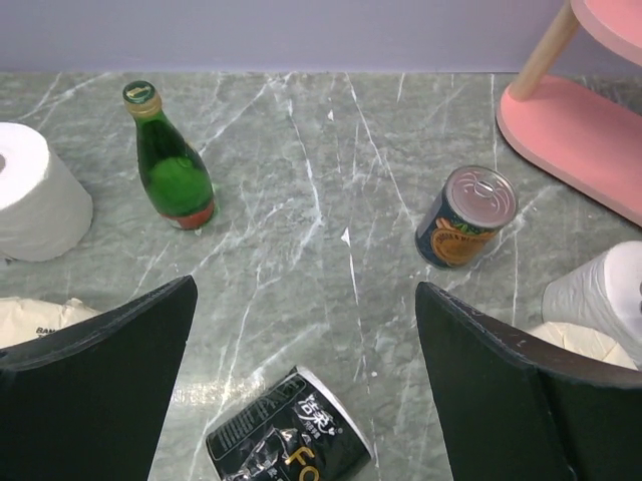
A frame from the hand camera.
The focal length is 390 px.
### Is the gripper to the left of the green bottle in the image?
No.

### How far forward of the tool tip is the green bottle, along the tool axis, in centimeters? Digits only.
21.1

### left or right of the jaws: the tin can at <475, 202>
right

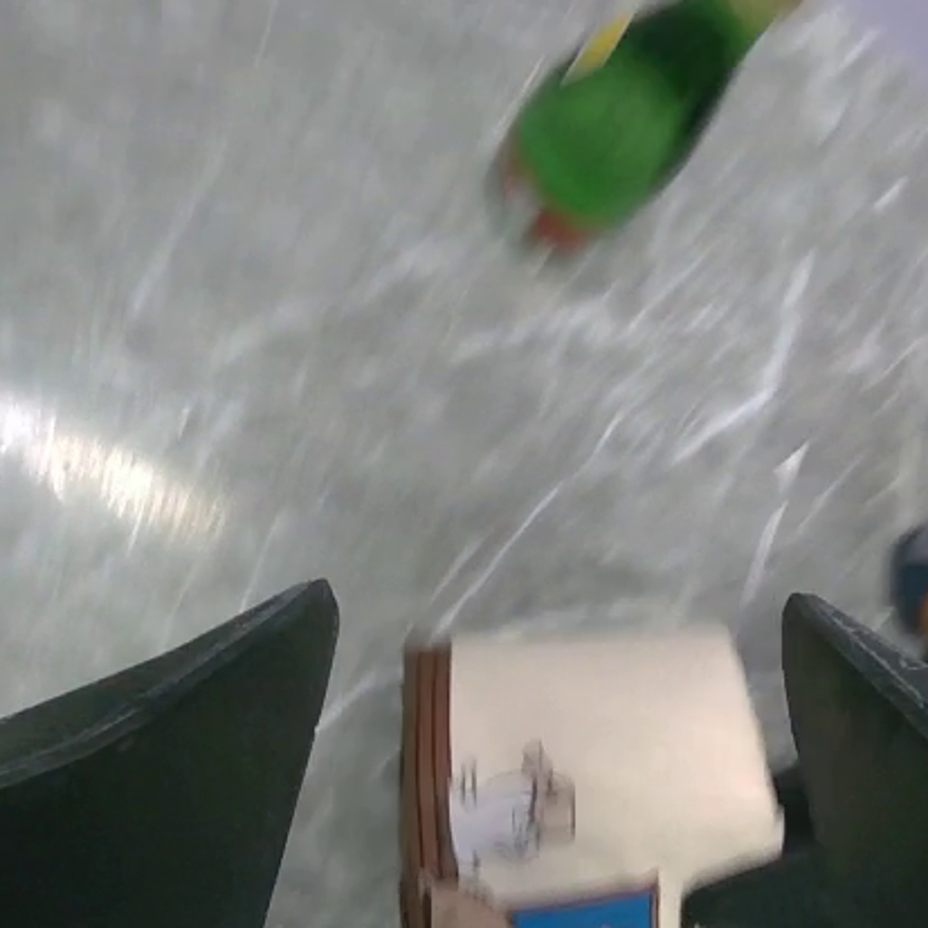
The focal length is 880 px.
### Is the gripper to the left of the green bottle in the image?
Yes.

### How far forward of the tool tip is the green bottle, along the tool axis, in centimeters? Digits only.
24.5

